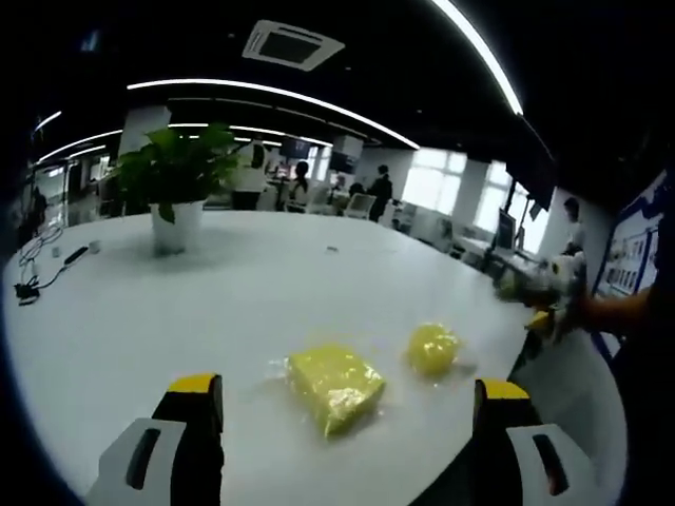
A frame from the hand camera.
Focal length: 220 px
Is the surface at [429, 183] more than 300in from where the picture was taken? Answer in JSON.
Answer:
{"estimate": false}
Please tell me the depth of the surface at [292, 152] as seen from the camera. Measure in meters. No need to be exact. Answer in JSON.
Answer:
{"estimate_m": 3.06}
